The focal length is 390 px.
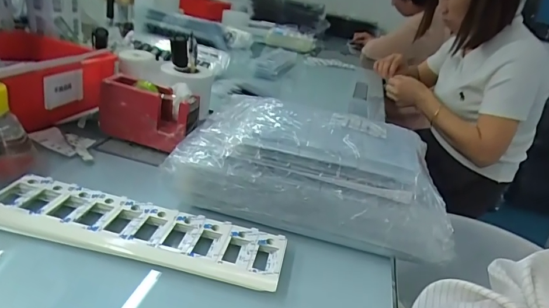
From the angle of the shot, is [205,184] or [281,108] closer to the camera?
[205,184]

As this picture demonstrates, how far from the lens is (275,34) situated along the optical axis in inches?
60.80

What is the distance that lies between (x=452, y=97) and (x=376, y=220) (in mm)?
760

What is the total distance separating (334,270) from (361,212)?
0.243ft

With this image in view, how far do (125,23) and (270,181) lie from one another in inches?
25.65

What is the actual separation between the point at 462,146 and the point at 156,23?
1025 millimetres

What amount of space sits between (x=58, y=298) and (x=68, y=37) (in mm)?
624

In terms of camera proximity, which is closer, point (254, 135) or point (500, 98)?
point (254, 135)

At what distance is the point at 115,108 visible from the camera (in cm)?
53.1

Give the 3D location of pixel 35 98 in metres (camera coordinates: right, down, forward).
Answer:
(-0.324, -0.075, 0.522)

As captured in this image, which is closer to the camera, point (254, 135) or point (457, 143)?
point (254, 135)

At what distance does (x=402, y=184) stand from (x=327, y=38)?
1708 mm

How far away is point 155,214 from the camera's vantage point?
393mm

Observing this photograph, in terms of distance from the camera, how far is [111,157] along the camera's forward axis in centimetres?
50.9

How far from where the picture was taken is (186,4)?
72.69 inches

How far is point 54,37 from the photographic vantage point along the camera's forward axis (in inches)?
26.69

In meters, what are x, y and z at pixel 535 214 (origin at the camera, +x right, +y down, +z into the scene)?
(1.221, 0.285, 1.802)

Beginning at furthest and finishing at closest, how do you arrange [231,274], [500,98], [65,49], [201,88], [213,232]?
[500,98] → [65,49] → [201,88] → [213,232] → [231,274]

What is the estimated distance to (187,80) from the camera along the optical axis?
584 mm

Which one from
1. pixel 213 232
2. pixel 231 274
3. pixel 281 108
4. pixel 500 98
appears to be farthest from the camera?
pixel 500 98

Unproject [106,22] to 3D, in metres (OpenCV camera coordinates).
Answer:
(-0.363, -0.284, 0.833)

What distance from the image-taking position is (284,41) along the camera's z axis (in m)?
1.478

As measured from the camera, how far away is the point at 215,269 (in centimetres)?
34.8
